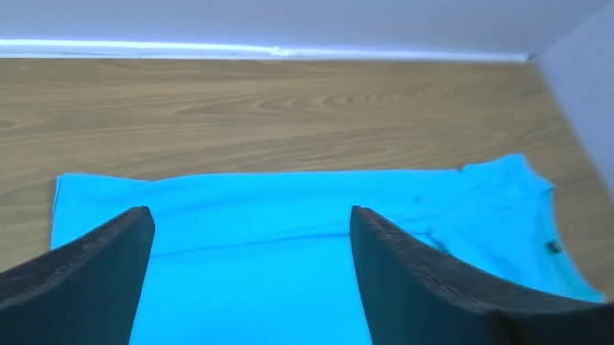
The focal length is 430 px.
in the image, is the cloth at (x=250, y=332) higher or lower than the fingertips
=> In the image, the cloth at (x=250, y=332) appears lower than the fingertips.
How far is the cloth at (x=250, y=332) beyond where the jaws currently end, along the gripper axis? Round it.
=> Still 4 centimeters.
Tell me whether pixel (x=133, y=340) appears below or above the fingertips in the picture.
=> In the picture, pixel (x=133, y=340) is below the fingertips.
